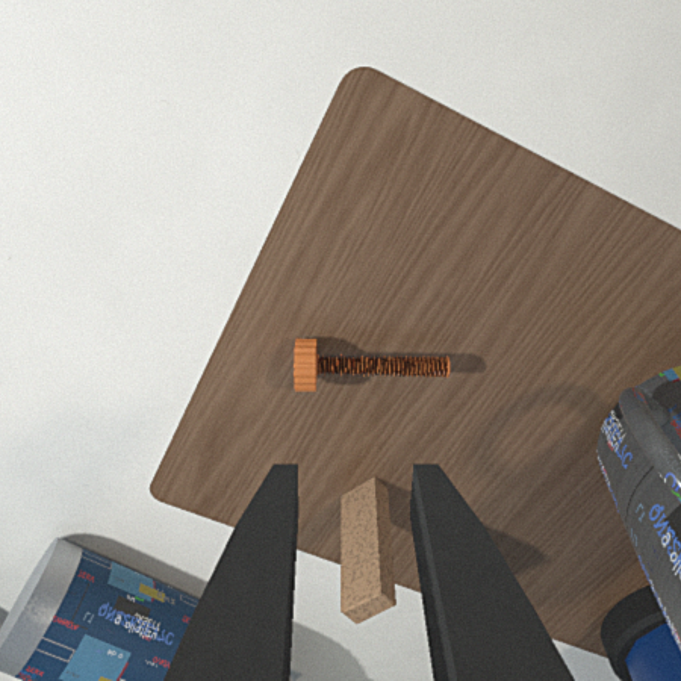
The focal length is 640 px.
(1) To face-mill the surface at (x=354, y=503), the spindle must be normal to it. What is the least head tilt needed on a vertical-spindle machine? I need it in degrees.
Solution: 90
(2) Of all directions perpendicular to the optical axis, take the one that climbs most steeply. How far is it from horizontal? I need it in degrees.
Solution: 32
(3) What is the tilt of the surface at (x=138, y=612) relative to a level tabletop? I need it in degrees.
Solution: 83
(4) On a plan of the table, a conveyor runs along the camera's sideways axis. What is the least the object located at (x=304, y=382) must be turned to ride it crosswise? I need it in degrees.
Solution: 90
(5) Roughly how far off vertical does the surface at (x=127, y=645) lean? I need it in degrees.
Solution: 35
